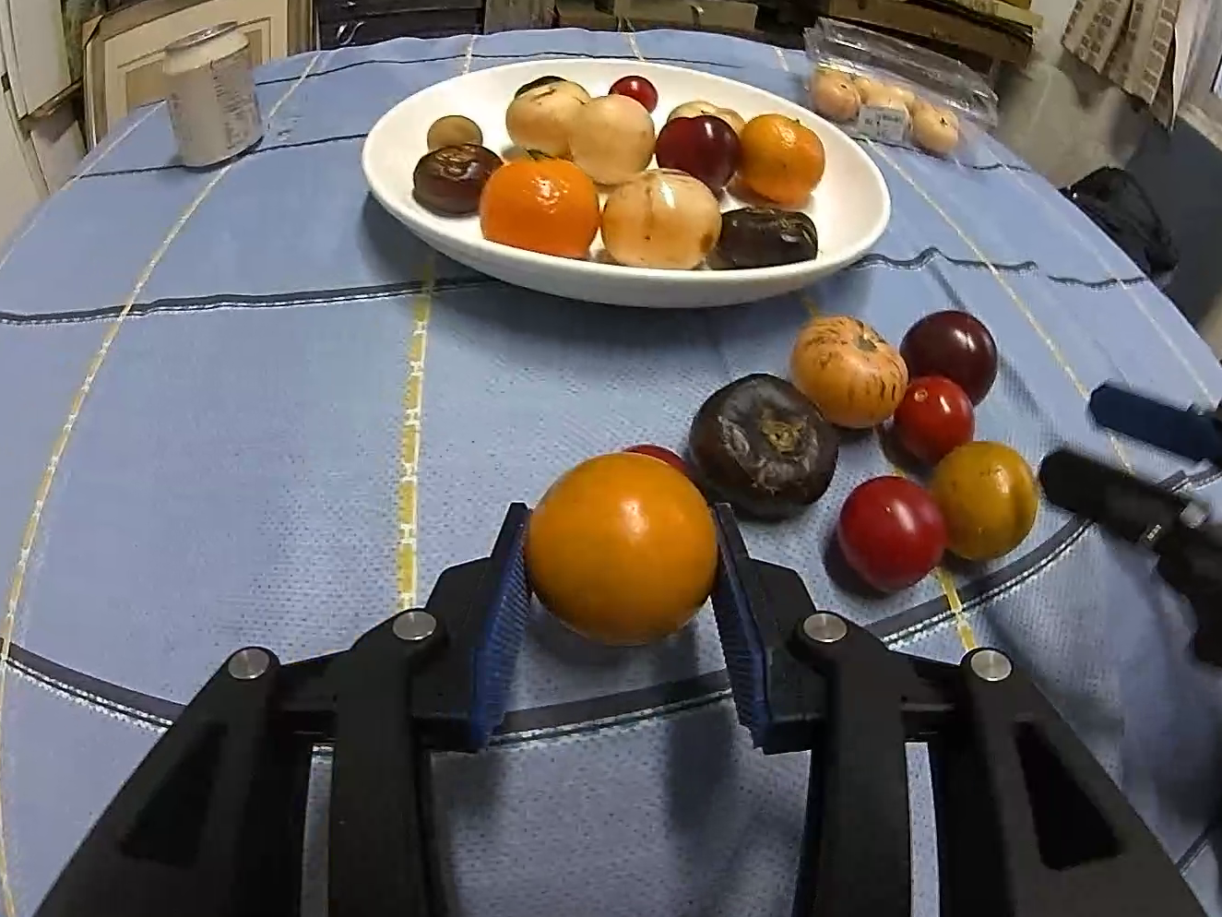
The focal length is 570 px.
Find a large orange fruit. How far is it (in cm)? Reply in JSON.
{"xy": [621, 540], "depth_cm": 9.3}
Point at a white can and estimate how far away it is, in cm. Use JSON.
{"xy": [206, 69], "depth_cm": 24.0}
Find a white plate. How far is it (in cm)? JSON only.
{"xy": [847, 207], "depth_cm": 26.2}
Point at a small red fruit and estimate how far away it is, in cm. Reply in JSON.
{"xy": [933, 415], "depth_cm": 16.6}
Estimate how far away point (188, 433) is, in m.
0.156
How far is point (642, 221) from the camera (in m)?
0.197
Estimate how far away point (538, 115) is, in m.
0.256
